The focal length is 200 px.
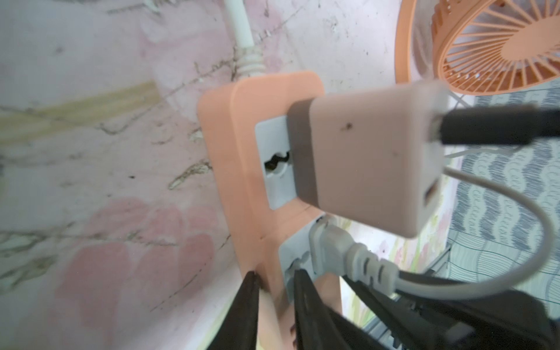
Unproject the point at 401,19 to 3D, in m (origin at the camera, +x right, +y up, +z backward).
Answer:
(0.118, 0.133, -0.184)

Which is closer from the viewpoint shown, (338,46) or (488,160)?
(338,46)

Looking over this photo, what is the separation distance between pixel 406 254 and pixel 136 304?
13.89 inches

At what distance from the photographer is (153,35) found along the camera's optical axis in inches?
2.85

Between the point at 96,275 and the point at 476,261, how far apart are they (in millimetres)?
791

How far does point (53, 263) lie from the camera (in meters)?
0.065

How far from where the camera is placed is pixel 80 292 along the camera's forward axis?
0.070 m

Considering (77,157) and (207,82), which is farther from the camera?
(207,82)

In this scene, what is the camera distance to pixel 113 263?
75 mm

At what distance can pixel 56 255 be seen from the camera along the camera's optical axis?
65 mm

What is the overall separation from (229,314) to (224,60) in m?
0.097

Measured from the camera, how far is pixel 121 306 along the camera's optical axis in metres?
0.079

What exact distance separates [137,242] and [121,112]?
47 millimetres

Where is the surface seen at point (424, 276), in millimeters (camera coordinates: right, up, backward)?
(77, -51, -102)

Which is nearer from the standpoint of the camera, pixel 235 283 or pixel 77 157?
pixel 77 157

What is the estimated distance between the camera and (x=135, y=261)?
7.9 cm

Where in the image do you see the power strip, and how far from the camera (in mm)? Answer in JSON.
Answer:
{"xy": [243, 150], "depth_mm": 67}

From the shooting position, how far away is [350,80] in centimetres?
15.3
